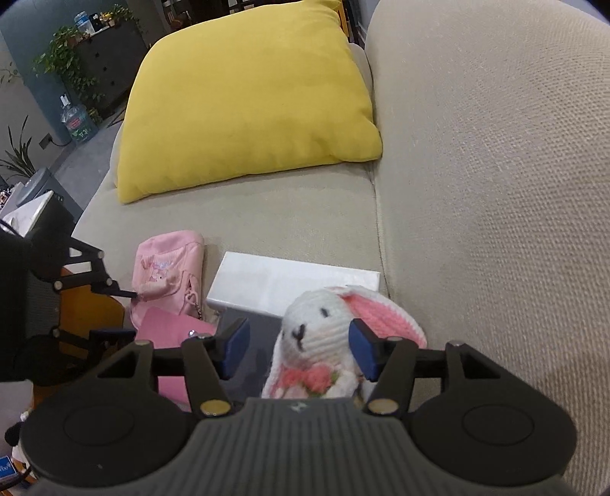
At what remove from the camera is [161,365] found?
0.079 metres

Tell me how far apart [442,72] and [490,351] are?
205 mm

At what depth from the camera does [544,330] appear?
86 mm

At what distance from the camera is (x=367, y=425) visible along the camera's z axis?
5.1 cm

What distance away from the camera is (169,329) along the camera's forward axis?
0.215 metres

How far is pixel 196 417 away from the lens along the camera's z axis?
0.177 ft

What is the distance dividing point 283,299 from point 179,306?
10.3 centimetres

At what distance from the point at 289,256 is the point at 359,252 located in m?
0.071

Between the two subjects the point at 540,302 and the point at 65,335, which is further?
the point at 65,335

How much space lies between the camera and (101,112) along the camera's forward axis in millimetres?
2169

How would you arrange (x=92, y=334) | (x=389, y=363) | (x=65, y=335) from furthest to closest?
(x=92, y=334) > (x=65, y=335) > (x=389, y=363)

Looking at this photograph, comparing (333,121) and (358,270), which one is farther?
(333,121)

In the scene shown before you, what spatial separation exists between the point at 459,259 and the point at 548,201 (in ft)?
0.254

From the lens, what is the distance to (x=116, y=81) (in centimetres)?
216.8

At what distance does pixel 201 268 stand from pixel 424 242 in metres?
0.221

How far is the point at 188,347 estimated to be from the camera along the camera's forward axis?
0.282ft

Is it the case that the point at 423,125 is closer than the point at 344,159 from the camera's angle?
Yes

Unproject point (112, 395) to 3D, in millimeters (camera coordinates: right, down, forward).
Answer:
(-48, 33, 54)

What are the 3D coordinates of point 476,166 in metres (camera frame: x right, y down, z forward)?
(0.102, -0.057, 0.142)

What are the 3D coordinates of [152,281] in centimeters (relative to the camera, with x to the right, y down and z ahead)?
(-16.4, 2.1, 27.7)

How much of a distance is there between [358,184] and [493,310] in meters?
0.242

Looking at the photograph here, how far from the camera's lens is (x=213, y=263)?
30.9 cm

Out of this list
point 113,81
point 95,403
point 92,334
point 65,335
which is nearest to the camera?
point 95,403
